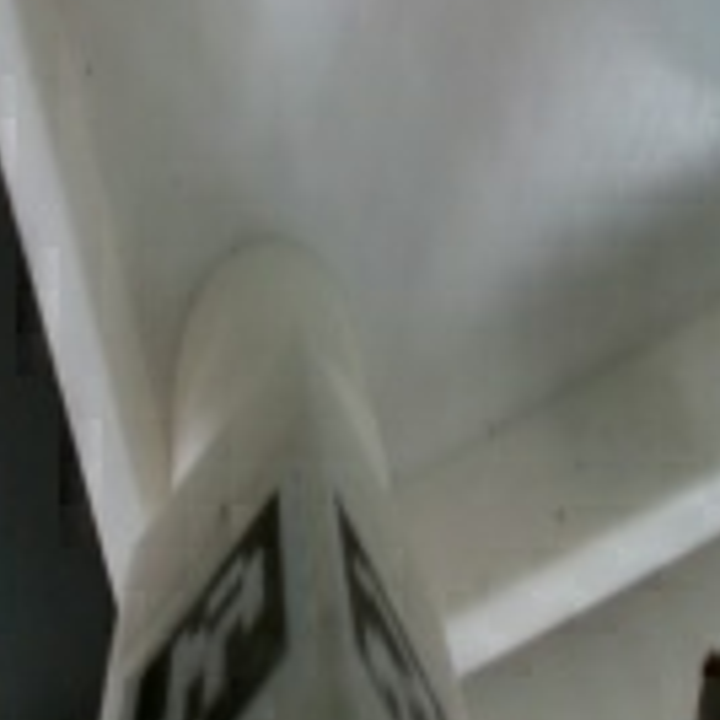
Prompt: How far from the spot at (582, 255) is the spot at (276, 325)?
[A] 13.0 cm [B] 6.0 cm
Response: [B] 6.0 cm

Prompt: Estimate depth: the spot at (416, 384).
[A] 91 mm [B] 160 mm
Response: [B] 160 mm

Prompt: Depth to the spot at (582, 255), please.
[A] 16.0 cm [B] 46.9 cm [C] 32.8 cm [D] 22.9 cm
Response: [A] 16.0 cm

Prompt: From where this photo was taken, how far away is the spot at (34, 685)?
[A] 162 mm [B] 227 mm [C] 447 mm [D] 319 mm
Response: [A] 162 mm

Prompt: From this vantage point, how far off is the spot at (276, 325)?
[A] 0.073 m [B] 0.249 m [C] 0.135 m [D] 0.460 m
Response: [C] 0.135 m

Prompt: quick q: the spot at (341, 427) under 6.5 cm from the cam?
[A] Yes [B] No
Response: [B] No

